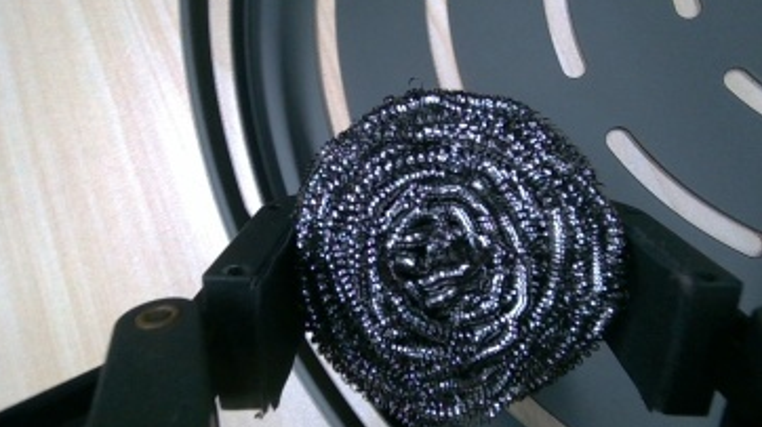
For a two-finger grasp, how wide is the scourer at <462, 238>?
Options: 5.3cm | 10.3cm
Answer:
5.3cm
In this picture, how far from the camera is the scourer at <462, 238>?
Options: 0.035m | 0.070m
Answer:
0.070m
